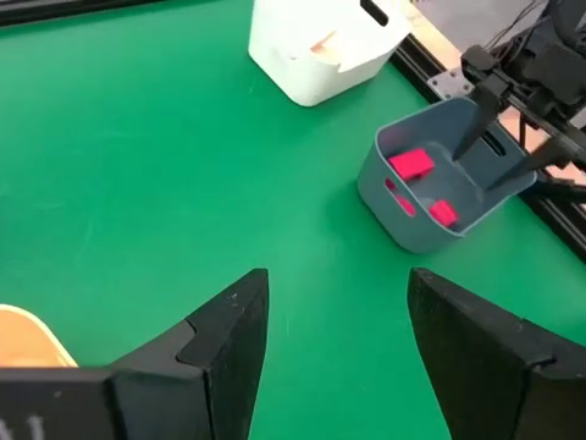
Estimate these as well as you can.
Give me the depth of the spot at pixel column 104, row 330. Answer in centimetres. 32.1 cm.
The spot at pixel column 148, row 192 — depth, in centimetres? 39.3 cm.
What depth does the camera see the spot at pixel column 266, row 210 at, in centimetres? 42.6 cm.
